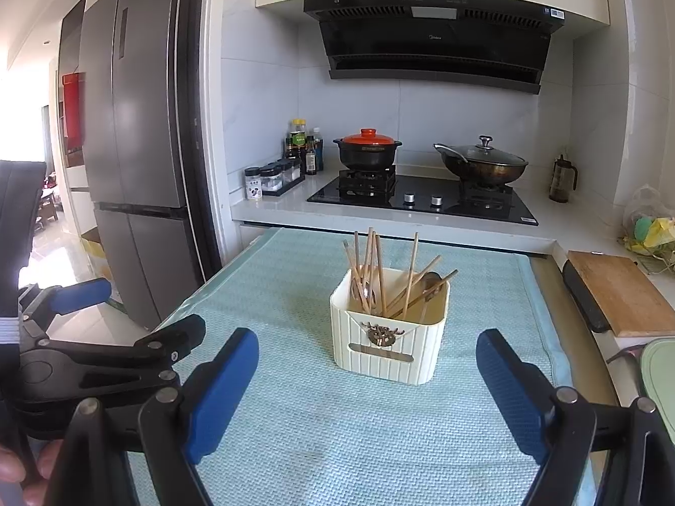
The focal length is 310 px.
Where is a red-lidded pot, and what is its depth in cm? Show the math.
Pixel: (366, 150)
Endpoints: (339, 149), (395, 149)
Apparent size = 395 - 339 = 56 px
True size ≈ 20.0 cm
Distance from the camera = focal length · true size / apparent size = 310 · 20.0 / 56 = 110.7 cm
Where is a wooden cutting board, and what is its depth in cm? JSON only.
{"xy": [608, 277], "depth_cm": 54.1}
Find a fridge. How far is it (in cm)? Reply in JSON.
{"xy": [153, 246], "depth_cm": 110.5}
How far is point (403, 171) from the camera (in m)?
1.36
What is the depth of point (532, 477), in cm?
27.0
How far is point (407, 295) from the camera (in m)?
0.48
